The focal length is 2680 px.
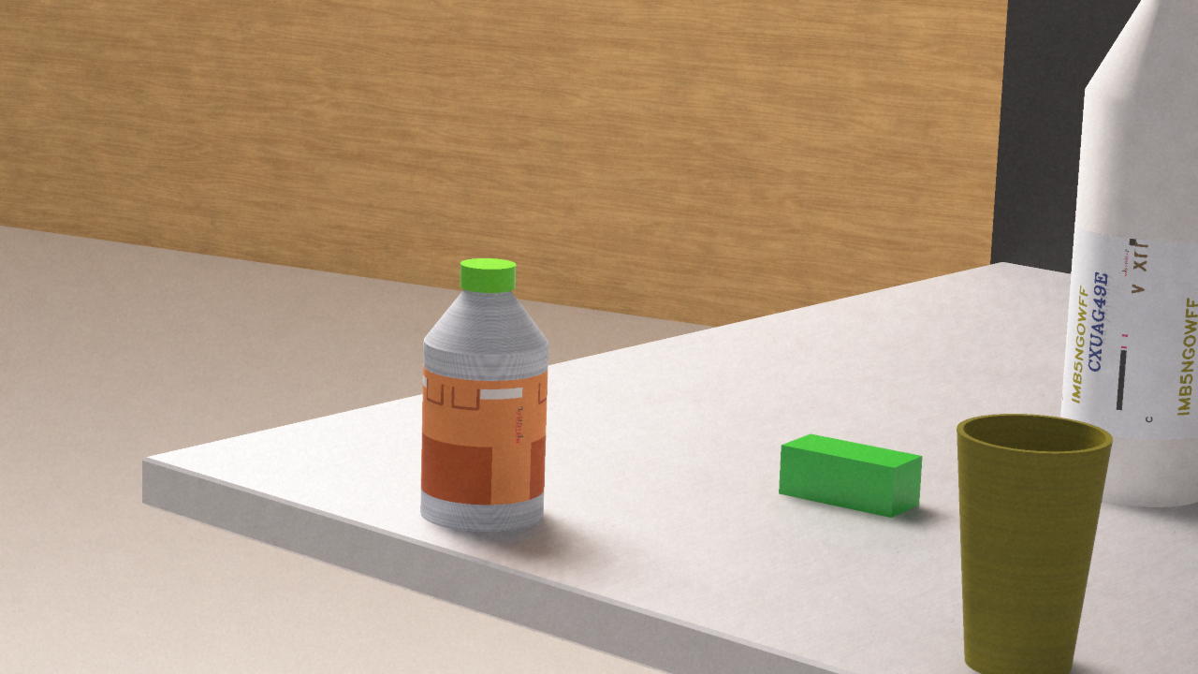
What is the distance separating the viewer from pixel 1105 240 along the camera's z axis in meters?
1.51

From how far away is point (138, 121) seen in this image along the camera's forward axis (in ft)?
20.49

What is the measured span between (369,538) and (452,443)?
0.230ft

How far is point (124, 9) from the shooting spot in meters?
6.21

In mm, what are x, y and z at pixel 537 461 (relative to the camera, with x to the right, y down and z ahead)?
(-33, 68, 1453)

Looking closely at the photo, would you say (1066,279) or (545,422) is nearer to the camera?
(545,422)

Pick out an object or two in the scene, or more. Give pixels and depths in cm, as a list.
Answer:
- block [850,475]: 150.6 cm

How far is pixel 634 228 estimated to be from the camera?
18.686 feet

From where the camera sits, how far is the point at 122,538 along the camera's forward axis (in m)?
4.05

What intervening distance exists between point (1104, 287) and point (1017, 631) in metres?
0.34

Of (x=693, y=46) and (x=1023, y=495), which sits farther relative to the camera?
(x=693, y=46)

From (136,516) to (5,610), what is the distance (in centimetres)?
48.2

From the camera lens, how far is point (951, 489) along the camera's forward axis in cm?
155.7

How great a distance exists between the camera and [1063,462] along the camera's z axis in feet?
3.96

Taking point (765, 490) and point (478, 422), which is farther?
point (765, 490)

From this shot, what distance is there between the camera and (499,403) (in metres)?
1.43

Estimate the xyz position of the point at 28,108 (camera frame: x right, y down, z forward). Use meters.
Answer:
(-1.362, -0.546, 6.388)

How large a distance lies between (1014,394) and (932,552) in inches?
14.90
